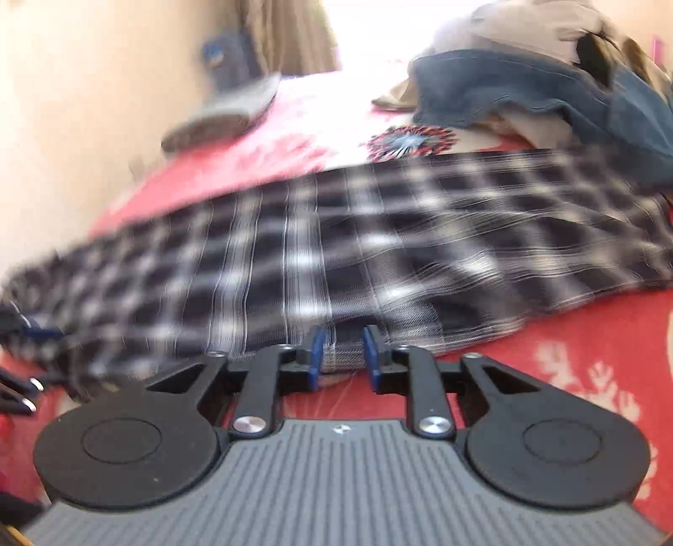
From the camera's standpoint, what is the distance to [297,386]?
0.096 m

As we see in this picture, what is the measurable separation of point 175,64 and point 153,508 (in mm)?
2116

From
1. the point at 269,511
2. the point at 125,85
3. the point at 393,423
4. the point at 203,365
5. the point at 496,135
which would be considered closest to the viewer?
the point at 269,511

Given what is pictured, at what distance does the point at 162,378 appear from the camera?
0.077 meters

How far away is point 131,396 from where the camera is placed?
2.48 inches

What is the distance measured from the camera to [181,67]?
1353mm

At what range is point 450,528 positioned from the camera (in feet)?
0.117

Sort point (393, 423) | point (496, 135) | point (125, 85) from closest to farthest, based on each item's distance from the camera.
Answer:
point (393, 423)
point (496, 135)
point (125, 85)

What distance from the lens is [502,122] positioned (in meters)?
0.350

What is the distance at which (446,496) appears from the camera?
0.138 feet

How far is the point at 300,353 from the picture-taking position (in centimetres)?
10.4

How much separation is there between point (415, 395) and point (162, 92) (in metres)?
1.970

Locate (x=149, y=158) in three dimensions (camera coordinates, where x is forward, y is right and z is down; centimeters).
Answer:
(132.6, -103.6, -70.7)

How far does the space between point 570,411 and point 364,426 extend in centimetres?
5.1

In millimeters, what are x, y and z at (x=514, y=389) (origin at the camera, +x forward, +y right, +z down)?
(76, 48, 28)

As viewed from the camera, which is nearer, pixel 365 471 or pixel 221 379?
pixel 365 471

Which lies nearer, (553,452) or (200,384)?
(553,452)

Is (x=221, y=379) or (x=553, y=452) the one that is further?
(x=221, y=379)

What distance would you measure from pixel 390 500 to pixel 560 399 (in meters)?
0.052

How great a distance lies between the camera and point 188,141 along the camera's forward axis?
527 millimetres

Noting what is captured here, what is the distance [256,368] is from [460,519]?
0.222ft

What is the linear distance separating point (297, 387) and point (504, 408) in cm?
6.2

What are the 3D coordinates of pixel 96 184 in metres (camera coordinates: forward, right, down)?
(1.051, -1.144, -0.495)
